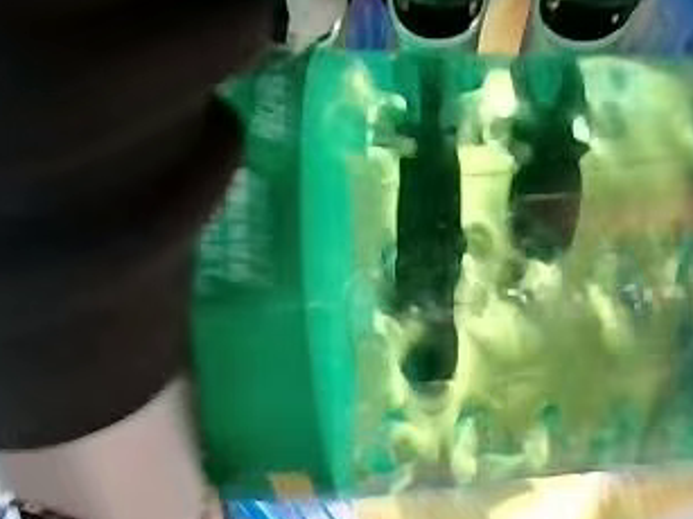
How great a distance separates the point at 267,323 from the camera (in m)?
0.104

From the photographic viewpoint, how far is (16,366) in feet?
0.230

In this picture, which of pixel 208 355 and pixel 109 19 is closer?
pixel 109 19

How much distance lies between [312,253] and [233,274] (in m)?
0.012

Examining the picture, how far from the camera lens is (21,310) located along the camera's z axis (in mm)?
63

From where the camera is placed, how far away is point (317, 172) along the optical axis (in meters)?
0.104

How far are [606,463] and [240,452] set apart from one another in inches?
2.32

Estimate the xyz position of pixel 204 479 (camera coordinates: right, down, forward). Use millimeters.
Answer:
(-21, 33, 102)

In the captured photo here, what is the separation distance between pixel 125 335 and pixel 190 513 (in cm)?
3.7

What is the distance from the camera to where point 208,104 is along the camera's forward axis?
0.232ft

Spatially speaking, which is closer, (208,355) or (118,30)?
(118,30)

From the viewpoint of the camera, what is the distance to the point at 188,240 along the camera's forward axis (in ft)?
0.230

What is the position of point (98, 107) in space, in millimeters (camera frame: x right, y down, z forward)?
(-19, -11, 54)

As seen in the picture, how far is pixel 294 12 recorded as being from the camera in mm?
134

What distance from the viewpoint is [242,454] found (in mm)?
110

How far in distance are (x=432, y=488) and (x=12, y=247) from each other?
79 millimetres

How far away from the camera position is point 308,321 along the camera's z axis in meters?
0.104

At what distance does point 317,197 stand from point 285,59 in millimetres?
21

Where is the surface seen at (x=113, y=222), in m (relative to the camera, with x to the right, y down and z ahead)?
(-0.021, -0.003, 0.063)
